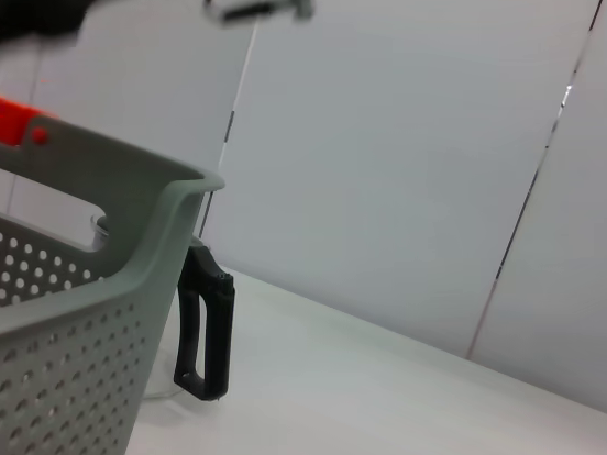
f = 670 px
Could you estimate how far point (x=592, y=425) is from the camera?
Options: 25.0cm | 74.0cm | 43.0cm
74.0cm

Find the difference in distance from the camera, point (x=540, y=222) versus point (x=141, y=445).
Options: 40.7cm | 69.9cm | 120.2cm
40.7cm

Judge whether point (x=232, y=80) lies more than 40cm away from the camera.
Options: No | Yes
Yes

